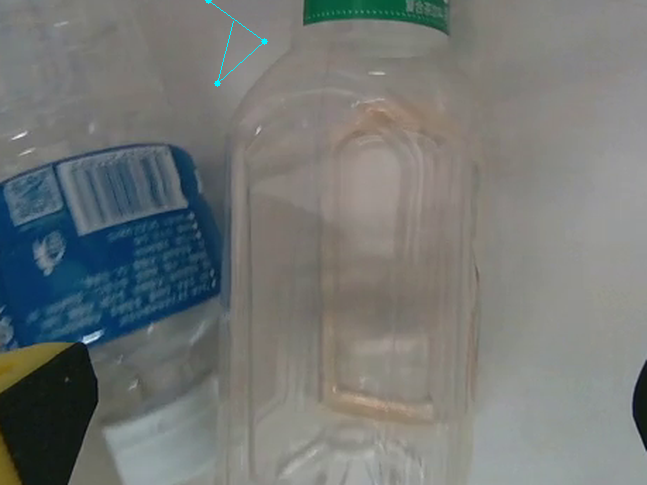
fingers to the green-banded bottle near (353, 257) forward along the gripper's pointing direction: 40 mm.
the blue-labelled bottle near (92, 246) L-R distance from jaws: Left: 65 mm.
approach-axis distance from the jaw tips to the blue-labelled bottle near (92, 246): 41 mm.
